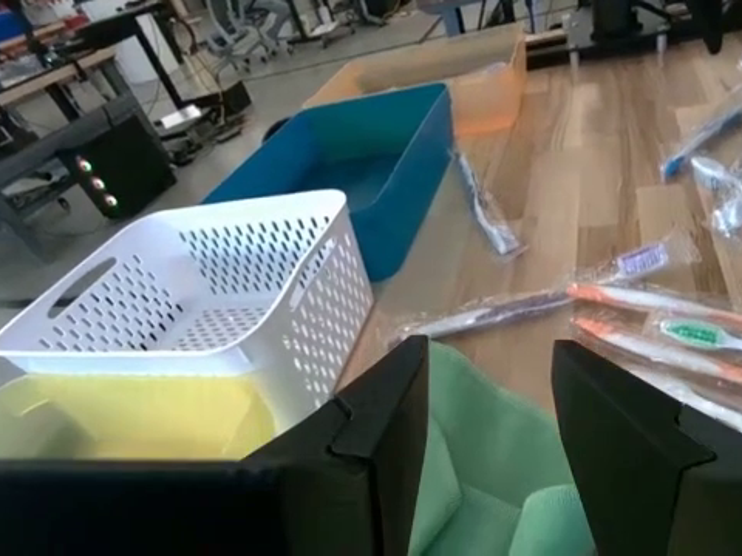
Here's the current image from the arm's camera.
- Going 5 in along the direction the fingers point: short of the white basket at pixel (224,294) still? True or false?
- true
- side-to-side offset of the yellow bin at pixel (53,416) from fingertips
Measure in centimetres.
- 24.6 cm left
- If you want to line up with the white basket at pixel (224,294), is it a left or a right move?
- left
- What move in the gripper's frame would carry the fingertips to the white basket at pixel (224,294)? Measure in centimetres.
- 19.6 cm left, 9.6 cm down and 29.1 cm forward
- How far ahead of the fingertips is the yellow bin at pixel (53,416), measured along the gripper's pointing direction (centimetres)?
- approximately 15.3 cm
